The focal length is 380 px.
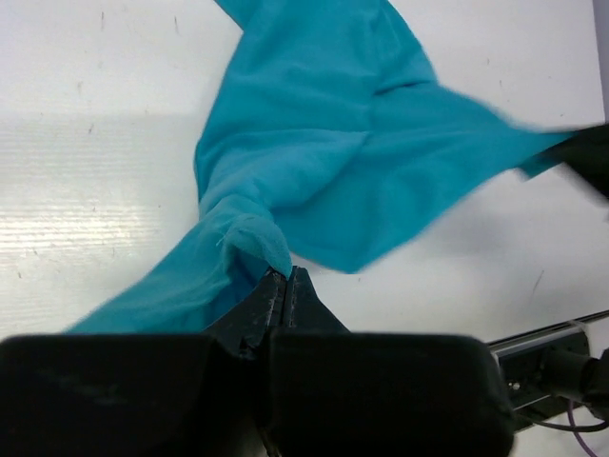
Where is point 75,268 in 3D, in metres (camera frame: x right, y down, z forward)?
(-0.195, 0.031, 0.316)

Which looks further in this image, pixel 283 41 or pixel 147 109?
pixel 283 41

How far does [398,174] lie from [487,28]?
34.7 centimetres

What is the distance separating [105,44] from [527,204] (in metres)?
0.579

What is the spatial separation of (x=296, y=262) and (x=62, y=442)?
368 mm

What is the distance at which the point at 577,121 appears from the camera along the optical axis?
626 millimetres

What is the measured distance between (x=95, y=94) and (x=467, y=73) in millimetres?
469

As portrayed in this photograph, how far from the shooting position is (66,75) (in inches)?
12.64

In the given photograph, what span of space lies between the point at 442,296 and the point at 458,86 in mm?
288

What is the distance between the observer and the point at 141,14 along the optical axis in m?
0.349

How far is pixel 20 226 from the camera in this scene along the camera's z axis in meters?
0.302

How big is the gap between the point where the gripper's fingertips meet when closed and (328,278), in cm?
26.9

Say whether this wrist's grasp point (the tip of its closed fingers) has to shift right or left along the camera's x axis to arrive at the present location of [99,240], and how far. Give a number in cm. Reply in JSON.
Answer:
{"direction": "left", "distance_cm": 17.3}

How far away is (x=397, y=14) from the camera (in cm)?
45.4

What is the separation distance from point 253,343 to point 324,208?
31.1 cm

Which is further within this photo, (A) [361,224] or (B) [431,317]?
(B) [431,317]

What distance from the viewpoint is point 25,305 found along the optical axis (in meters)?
0.300

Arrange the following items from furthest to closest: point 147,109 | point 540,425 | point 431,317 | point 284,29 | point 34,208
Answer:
point 540,425, point 431,317, point 284,29, point 147,109, point 34,208

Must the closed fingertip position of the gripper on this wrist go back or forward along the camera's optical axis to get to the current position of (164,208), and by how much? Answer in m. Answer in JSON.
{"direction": "forward", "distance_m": 0.199}

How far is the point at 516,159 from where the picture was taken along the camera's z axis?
0.301 m

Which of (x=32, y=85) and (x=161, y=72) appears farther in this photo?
(x=161, y=72)

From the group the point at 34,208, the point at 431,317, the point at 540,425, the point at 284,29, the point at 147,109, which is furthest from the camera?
the point at 540,425

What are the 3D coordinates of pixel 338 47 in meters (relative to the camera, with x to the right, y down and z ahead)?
(0.037, -0.205, 0.411)

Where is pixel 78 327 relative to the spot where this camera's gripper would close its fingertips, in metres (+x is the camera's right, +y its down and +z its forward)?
(-0.179, 0.062, 0.154)

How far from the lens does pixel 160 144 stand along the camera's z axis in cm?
35.0

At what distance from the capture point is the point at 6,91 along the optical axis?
0.994ft

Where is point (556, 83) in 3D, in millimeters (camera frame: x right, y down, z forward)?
(413, -244, 607)
